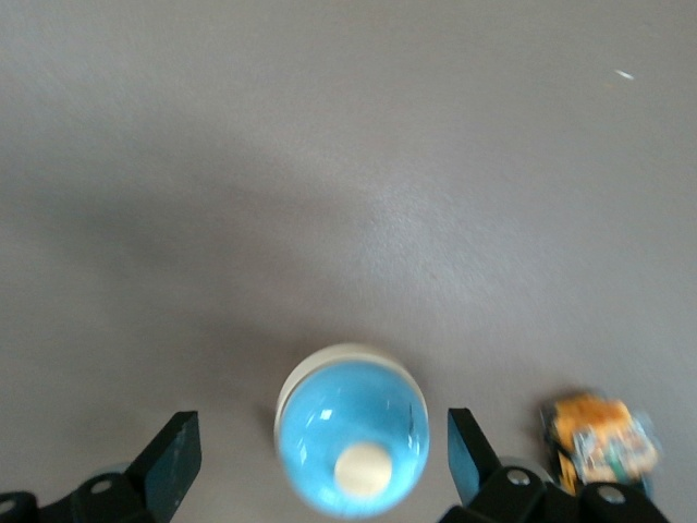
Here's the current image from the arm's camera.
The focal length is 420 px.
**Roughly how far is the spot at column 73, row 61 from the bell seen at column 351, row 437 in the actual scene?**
Roughly 17.2cm.

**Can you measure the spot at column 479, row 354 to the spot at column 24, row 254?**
Roughly 19.0cm.

